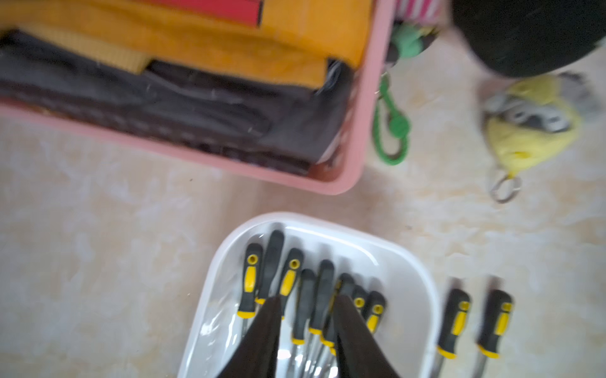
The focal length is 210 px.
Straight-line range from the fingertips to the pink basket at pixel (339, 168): 7.6 centimetres.
